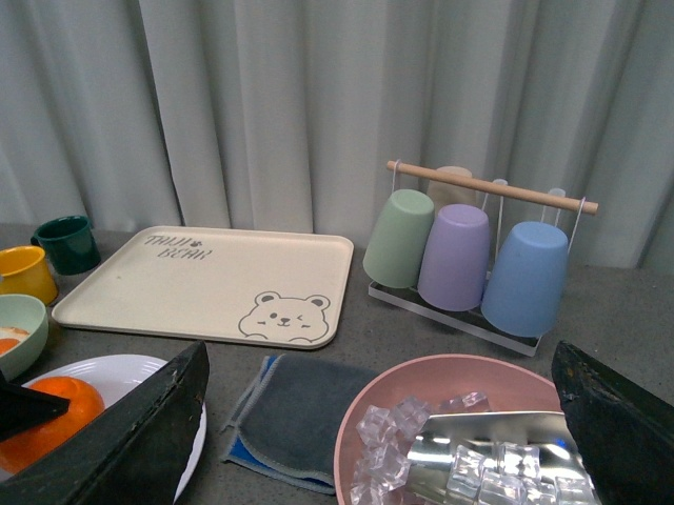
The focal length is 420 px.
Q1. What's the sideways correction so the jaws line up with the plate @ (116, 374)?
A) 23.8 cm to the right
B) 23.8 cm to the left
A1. B)

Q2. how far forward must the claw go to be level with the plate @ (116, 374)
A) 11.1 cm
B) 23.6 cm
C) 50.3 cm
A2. B)

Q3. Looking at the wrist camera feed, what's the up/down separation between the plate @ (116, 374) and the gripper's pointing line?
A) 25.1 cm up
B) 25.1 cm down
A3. B)

